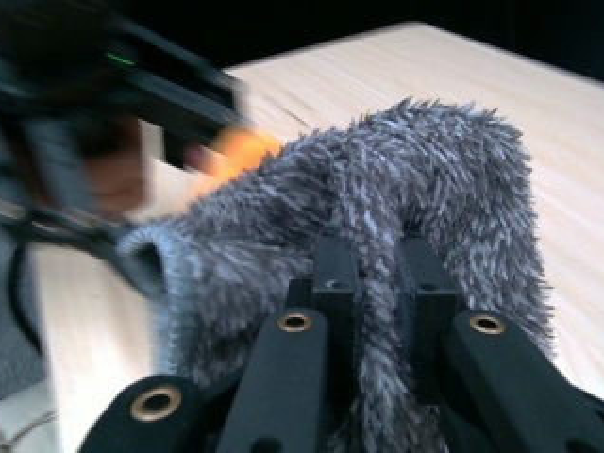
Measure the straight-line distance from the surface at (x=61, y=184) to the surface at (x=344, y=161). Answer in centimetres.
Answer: Best guess: 10.5 cm.
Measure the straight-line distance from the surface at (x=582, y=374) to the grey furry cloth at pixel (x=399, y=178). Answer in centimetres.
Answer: Best guess: 19.6 cm.
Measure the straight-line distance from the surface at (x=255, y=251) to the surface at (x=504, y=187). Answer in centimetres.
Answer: Best guess: 6.1 cm.
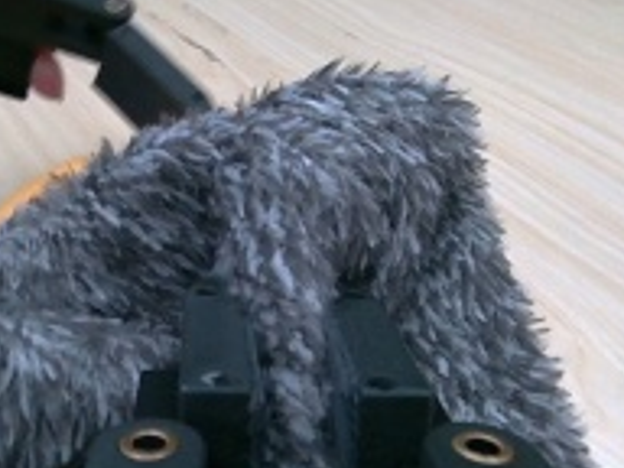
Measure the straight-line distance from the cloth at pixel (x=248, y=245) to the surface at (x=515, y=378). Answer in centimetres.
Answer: Best guess: 4.7 cm.
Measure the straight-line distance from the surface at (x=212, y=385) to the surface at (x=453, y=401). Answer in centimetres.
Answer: Best guess: 4.4 cm.
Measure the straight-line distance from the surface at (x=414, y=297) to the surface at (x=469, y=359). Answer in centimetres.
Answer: Best guess: 1.2 cm.
